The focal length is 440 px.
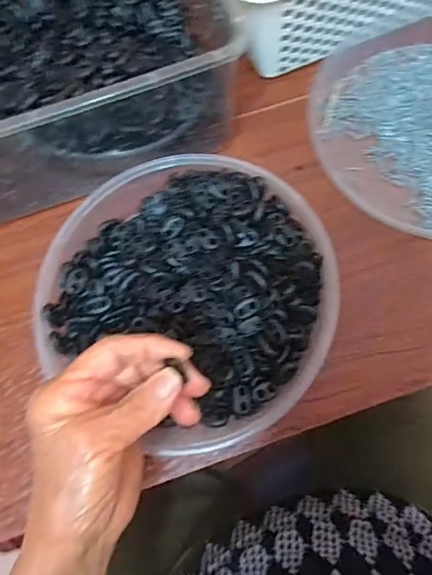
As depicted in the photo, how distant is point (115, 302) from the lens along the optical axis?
0.363 m

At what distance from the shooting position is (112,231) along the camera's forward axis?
0.388 m

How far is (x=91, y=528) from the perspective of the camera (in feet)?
0.810

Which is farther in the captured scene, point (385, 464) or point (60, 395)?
point (385, 464)

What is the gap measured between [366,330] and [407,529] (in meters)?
0.150

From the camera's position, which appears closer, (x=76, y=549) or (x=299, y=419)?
(x=76, y=549)

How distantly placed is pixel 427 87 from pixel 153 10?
0.285m

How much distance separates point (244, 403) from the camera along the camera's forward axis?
32.8 centimetres

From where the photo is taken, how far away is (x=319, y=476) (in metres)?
0.511

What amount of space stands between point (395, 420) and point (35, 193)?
0.432 m

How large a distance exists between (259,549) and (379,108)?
1.254ft

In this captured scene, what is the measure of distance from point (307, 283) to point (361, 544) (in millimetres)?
191

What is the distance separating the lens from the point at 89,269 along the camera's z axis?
375mm

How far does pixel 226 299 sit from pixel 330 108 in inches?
8.40

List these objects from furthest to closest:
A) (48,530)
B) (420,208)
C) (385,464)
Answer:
(385,464), (420,208), (48,530)

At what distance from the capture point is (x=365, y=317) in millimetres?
352

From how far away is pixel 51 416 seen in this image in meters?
0.253

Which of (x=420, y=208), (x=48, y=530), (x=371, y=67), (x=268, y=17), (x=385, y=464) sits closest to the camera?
(x=48, y=530)

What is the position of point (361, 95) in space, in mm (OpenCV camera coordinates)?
(142, -188, 391)

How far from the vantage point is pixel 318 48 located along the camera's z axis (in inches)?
15.35

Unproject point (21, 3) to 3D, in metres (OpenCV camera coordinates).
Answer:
(-0.189, -0.282, 0.421)

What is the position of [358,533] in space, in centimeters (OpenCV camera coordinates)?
(10.8, 17.9, 34.2)

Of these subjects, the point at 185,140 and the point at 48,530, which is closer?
the point at 48,530
